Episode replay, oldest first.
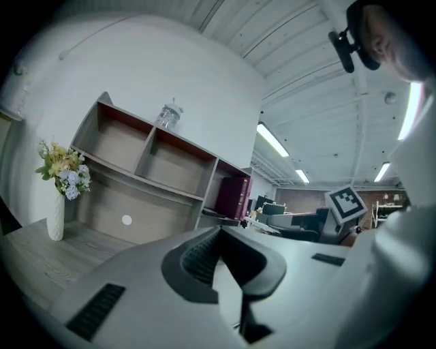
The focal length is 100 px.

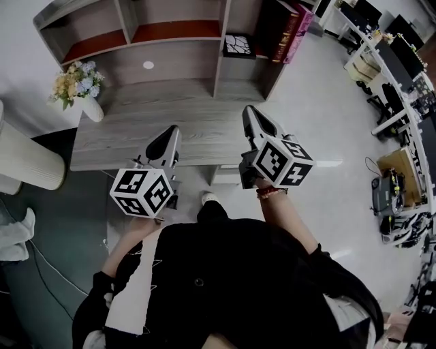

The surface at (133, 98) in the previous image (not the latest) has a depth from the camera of 39 centimeters.
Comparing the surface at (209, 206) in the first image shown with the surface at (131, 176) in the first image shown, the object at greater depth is the surface at (209, 206) in the first image shown.
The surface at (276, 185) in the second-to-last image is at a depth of 506 centimeters.
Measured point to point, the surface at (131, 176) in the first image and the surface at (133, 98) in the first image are 46 centimeters apart.
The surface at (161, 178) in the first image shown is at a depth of 48 centimeters.
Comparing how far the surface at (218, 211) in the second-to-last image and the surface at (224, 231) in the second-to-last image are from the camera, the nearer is the surface at (224, 231) in the second-to-last image.
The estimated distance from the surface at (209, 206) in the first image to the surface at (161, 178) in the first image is 32 centimeters.
